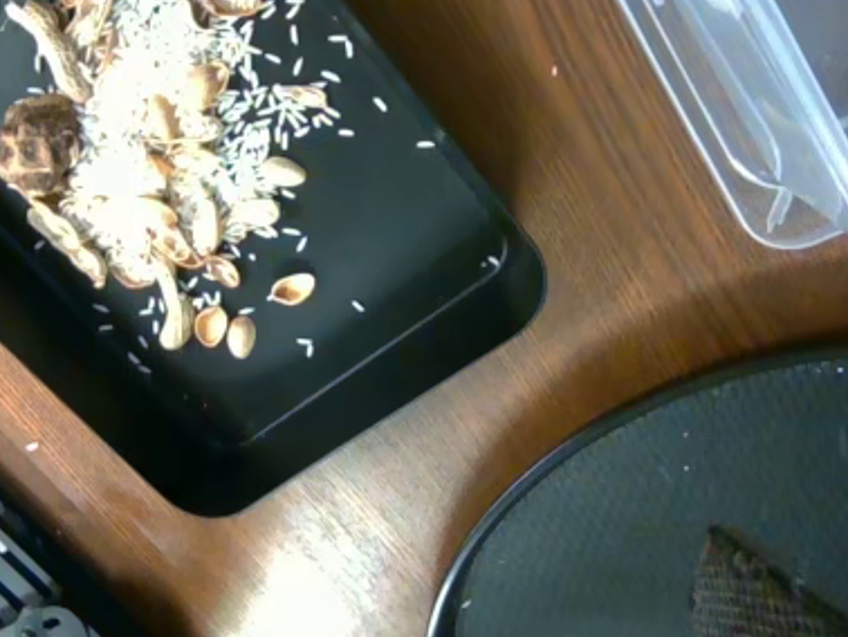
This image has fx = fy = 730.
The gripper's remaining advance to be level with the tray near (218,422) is 21.2 centimeters.
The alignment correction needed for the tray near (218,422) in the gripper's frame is 6.0 centimeters left and 12.3 centimeters down.
